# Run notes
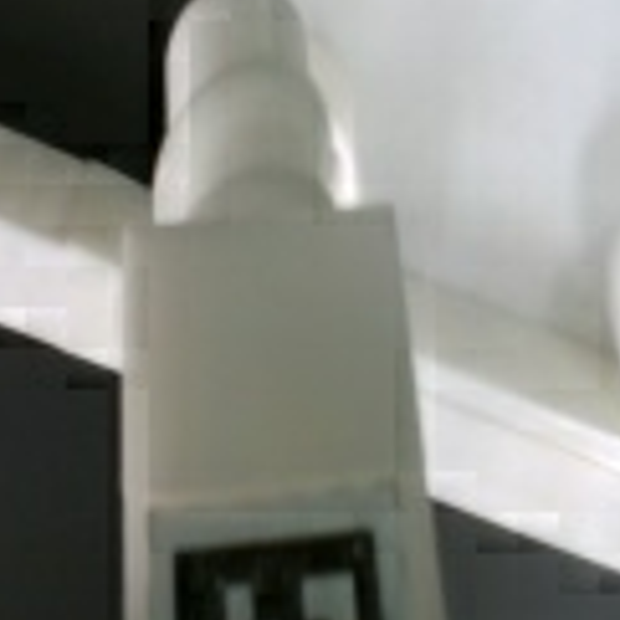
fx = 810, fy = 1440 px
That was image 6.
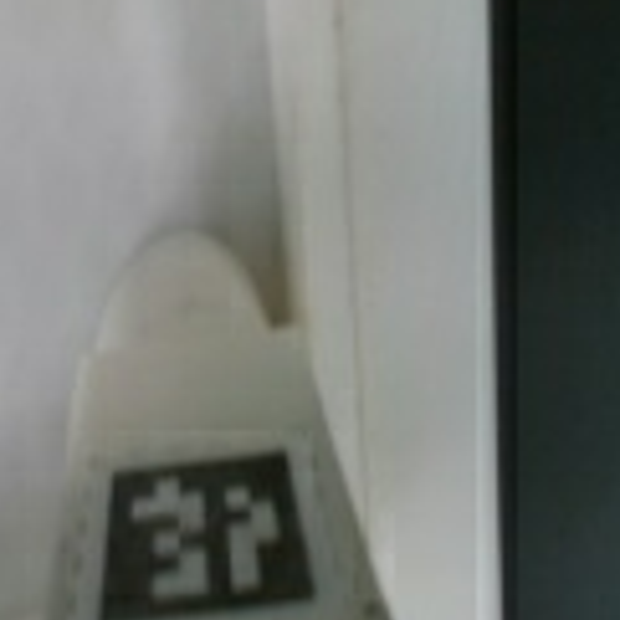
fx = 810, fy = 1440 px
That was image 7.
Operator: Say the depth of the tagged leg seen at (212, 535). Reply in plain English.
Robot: Depth: 8.6 centimeters.
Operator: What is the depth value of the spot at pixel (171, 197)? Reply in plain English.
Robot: I'd say 14.2 centimeters.
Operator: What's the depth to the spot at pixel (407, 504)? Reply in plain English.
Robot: 12.9 centimeters.
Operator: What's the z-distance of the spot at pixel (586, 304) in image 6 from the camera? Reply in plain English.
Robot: The camera is 26.5 centimeters from the spot at pixel (586, 304) in image 6.
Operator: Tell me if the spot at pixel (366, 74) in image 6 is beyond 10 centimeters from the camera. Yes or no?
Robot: yes
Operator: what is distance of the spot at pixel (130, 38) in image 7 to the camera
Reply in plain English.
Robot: The depth is 13.6 centimeters.
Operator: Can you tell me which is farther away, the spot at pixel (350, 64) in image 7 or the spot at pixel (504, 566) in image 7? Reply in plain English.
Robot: The spot at pixel (504, 566) in image 7 is more distant.
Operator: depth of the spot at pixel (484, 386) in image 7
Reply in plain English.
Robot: 12.8 centimeters.
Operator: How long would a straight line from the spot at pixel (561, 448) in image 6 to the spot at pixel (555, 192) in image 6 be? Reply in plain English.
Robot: I get 4.4 centimeters.
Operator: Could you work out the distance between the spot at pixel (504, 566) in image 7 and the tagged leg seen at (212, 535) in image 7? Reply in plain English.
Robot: Best guess: 10.0 centimeters.
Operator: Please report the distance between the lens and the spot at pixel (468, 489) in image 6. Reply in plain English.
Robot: Estimated at 25.3 centimeters.
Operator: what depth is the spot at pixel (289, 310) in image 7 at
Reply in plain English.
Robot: 14.6 centimeters, roughly.
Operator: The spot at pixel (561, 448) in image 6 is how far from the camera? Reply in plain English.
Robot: The spot at pixel (561, 448) in image 6 sits about 24.9 centimeters away.
